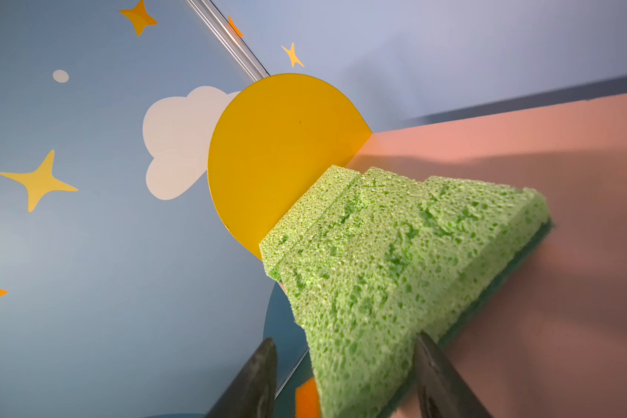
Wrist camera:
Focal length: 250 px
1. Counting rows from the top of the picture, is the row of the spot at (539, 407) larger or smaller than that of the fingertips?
larger
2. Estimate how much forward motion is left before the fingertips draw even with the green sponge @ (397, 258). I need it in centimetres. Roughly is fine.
4 cm
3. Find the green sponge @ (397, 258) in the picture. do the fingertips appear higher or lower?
lower
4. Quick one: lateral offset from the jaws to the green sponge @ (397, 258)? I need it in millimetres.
right by 30 mm
